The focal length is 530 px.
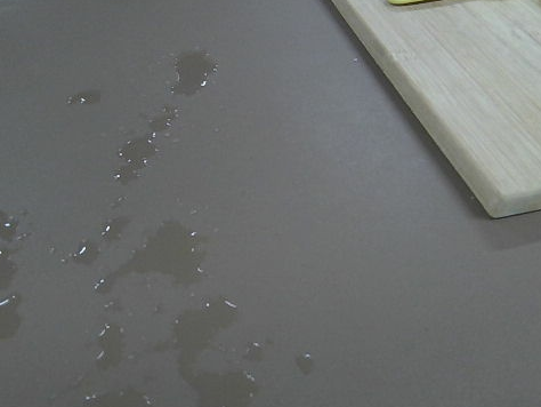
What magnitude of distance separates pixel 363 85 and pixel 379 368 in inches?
8.55

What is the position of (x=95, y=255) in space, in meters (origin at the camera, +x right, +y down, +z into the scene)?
(-0.089, 0.027, 0.270)

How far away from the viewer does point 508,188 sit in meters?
0.273

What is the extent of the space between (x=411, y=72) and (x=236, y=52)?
136 millimetres

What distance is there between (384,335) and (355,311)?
0.056ft

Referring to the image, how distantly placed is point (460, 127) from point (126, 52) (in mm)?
258

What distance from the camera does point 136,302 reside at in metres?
0.249

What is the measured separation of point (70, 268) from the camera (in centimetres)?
26.5

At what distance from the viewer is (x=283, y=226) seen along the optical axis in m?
0.281

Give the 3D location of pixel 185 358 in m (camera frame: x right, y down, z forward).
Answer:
(-0.037, 0.067, 0.228)

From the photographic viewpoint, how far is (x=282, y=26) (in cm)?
43.9

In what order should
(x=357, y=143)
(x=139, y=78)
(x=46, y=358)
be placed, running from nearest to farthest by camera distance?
1. (x=46, y=358)
2. (x=357, y=143)
3. (x=139, y=78)

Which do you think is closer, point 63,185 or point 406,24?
point 63,185

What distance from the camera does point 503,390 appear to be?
21.5 centimetres

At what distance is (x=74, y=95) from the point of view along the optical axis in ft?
1.224

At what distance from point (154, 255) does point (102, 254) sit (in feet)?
0.089

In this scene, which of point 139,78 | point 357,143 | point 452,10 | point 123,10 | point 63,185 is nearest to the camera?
point 63,185

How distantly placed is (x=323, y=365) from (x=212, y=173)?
136 millimetres

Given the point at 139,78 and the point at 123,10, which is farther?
the point at 123,10

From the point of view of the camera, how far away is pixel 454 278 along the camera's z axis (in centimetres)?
25.5

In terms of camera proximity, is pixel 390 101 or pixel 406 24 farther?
pixel 406 24

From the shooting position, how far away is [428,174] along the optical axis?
30.7cm

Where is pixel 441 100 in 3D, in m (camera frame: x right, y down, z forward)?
(0.107, -0.065, 0.330)
